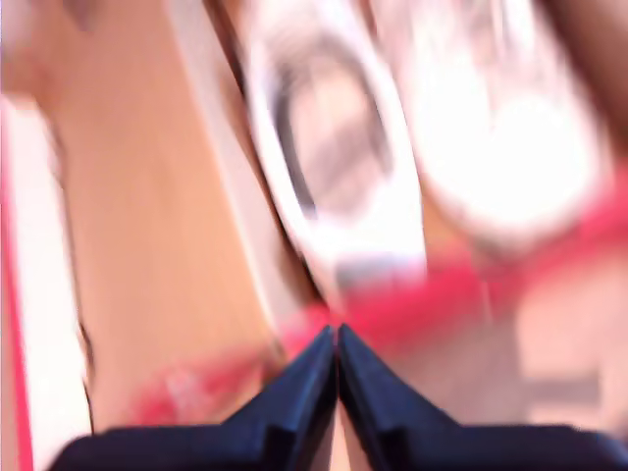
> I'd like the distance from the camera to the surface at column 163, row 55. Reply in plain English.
Looks like 26 centimetres.
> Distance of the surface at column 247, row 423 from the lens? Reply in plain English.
It's about 8 centimetres away.
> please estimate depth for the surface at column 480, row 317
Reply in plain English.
Depth: 27 centimetres.
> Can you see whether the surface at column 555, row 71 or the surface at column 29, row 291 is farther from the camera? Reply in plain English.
The more distant is the surface at column 29, row 291.
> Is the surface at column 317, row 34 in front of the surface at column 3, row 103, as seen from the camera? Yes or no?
yes
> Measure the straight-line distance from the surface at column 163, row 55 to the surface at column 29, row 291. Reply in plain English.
Around 20 centimetres.
